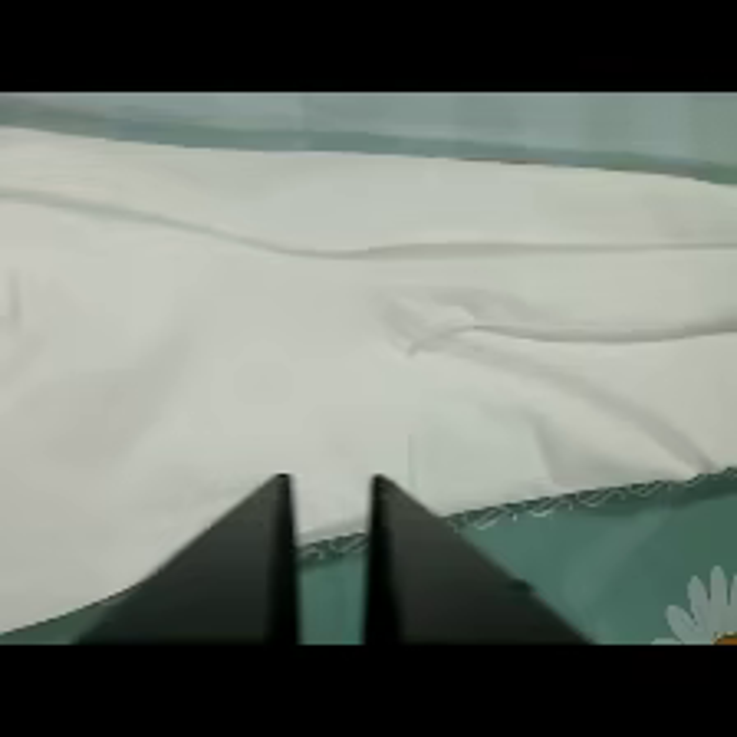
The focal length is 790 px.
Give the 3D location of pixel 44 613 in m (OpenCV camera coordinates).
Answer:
(-0.111, 0.086, 0.293)

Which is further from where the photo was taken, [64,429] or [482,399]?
[482,399]

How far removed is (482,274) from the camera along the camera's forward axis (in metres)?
0.378

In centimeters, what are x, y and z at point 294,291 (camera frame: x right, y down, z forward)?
(-2.1, -3.8, 33.7)

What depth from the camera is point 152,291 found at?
31.1 centimetres

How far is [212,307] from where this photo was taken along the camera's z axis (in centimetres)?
32.1

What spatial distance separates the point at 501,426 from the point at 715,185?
19.6 cm

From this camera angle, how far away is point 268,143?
1.093 feet

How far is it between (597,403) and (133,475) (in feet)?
0.775

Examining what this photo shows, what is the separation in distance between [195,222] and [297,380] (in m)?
0.077

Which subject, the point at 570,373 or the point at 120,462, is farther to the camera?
the point at 570,373

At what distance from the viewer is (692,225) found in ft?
1.431

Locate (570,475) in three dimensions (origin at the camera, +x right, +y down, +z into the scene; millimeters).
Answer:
(115, 48, 400)

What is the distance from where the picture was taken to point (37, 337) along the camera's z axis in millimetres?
292

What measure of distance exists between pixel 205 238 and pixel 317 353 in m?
0.067

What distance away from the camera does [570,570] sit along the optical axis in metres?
0.400

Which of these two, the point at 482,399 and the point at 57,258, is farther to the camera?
the point at 482,399

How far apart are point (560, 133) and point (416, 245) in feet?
0.349

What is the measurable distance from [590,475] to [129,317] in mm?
243

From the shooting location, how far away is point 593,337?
407 millimetres

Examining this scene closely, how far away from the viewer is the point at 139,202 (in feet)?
1.016
